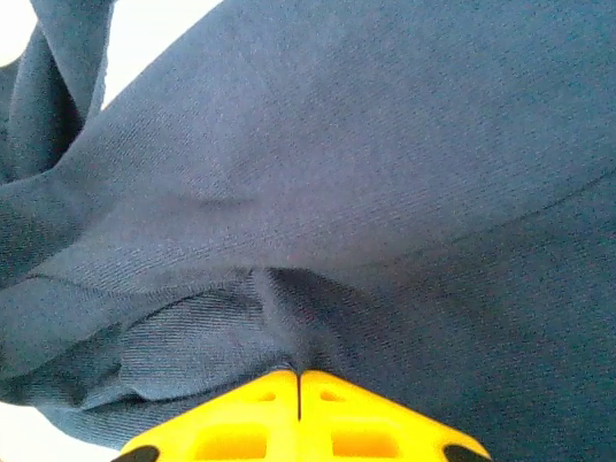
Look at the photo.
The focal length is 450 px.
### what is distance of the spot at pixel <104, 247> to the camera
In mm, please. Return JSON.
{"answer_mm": 105}

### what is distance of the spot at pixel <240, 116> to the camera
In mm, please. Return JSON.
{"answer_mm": 95}

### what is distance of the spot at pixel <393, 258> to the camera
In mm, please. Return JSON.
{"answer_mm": 92}

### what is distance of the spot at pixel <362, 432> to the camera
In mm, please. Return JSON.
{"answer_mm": 72}

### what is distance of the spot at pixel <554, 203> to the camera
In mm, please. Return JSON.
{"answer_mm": 87}

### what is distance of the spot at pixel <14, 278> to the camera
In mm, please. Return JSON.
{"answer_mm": 122}

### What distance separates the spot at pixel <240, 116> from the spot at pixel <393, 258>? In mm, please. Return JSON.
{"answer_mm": 44}

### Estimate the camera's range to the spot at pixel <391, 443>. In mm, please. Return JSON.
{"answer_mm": 71}

